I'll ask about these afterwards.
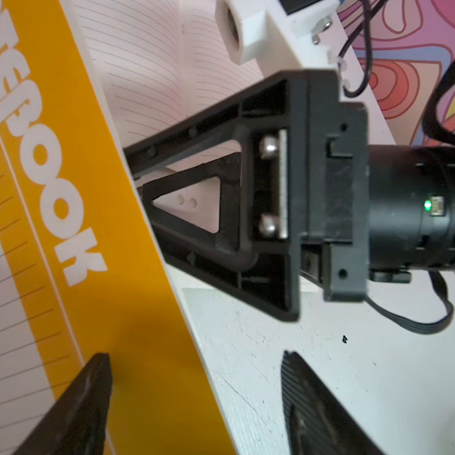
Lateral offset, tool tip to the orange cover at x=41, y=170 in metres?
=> 0.051 left
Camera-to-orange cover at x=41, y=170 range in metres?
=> 0.101
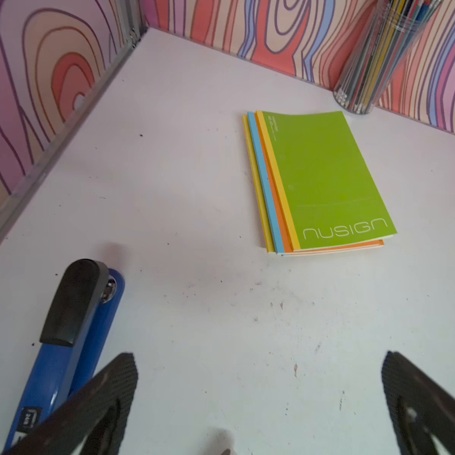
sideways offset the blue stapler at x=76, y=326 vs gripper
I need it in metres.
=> 0.138 left
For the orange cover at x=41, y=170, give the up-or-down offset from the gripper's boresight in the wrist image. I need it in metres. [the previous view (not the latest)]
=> 0.051 up
